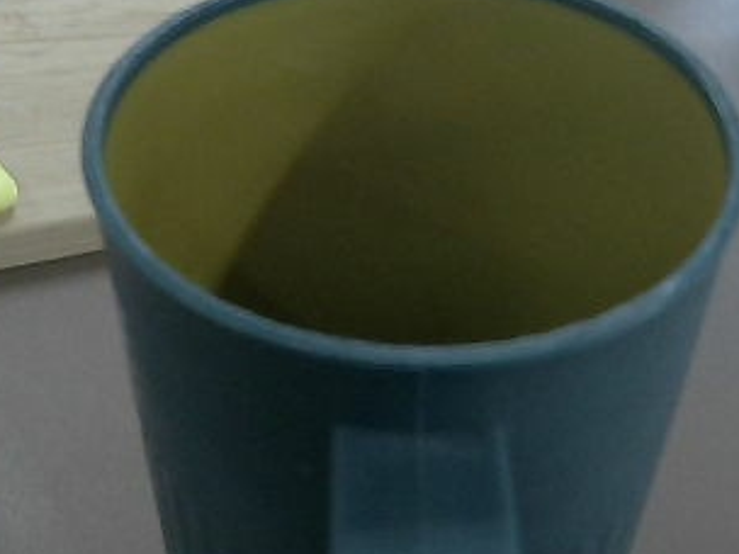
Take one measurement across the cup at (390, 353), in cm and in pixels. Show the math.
Physical size ≈ 6.6 cm
Opposite edges: (109, 261), (661, 442)
Size in pixels = sqrt((661 - 109)^2 + (442 - 261)^2) = 581 px
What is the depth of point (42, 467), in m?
0.314
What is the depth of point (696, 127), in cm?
14.3
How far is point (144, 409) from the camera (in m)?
0.137
